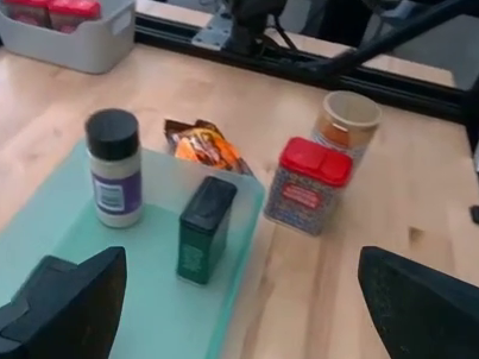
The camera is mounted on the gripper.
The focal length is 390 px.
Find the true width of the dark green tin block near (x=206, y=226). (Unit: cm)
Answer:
About 3.0 centimeters
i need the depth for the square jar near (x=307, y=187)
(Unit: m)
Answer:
About 0.364 meters
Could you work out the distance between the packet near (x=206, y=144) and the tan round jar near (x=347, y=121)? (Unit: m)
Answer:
About 0.168 meters
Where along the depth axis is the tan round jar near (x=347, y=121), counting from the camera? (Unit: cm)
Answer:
About 35.4 centimeters
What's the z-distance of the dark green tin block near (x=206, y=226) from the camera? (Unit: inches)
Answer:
About 11.6 inches
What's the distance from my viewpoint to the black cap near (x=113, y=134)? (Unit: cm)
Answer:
About 31.0 centimeters
